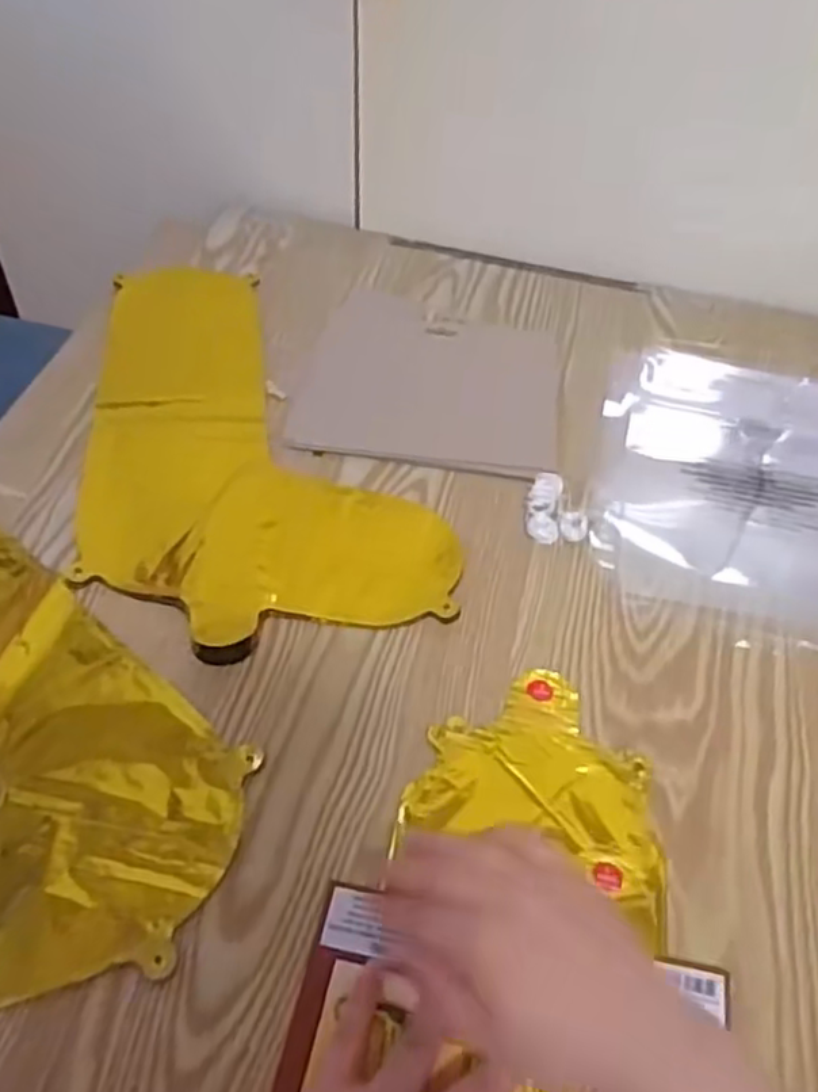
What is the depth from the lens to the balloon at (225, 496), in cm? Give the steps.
Edges: (235, 274), (235, 663)
True size across the line of sight ~ 28.5 cm
Size in pixels = 663 - 274 = 389 px
Focal length ~ 870 px
Depth = focal length * true size / size in pixels = 870 * 28.5 / 389 = 63.7 cm
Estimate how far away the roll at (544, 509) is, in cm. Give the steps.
Edges: (546, 473), (540, 544)
True size across the line of sight ~ 4.9 cm
Size in pixels = sqrt((546 - 540)**2 + (544 - 473)**2) = 71 px
Depth = focal length * true size / size in pixels = 870 * 4.9 / 71 = 60.0 cm
